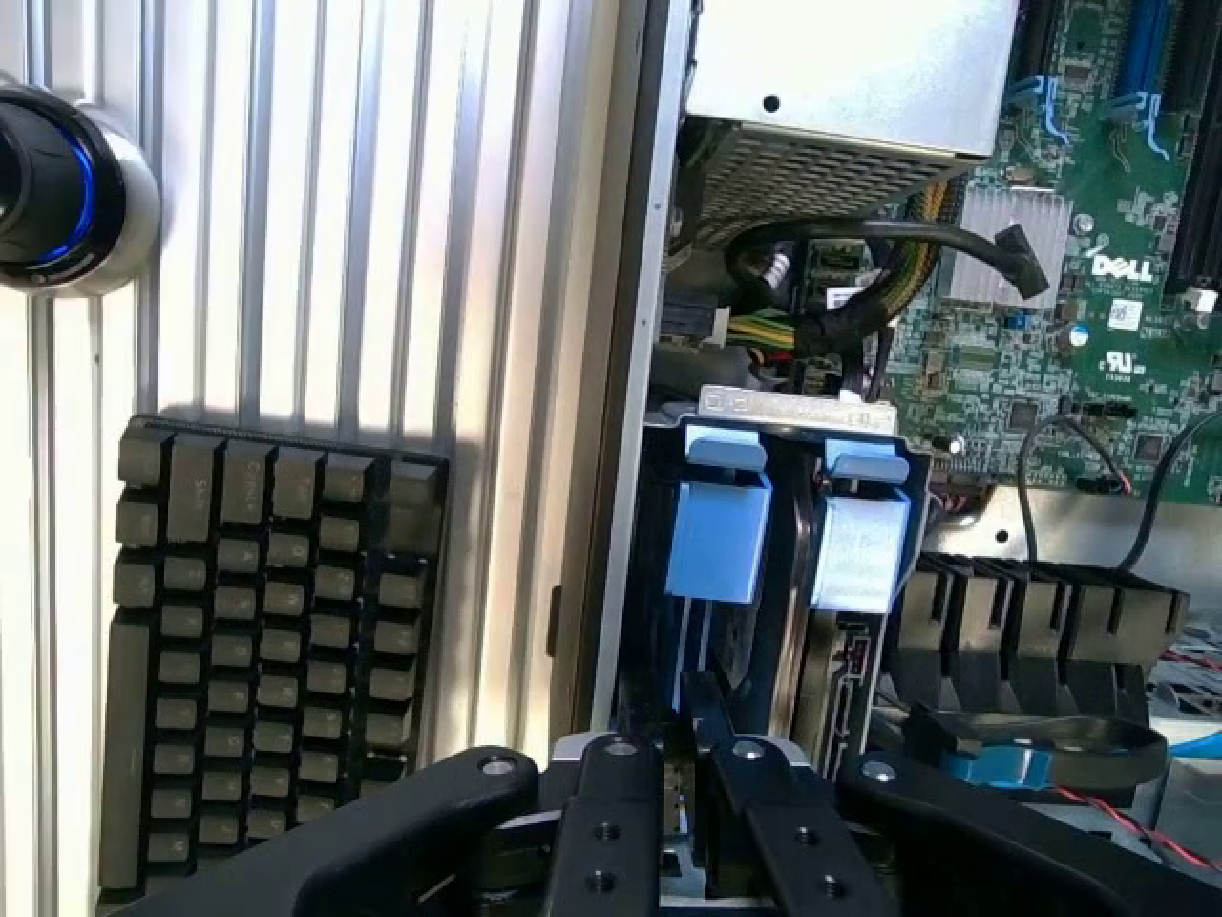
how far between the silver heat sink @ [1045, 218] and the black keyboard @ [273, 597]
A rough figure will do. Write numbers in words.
thirty-three centimetres
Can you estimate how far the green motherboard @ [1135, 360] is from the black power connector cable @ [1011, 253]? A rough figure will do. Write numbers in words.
thirteen centimetres
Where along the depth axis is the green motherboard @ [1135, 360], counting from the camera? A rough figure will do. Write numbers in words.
thirty centimetres
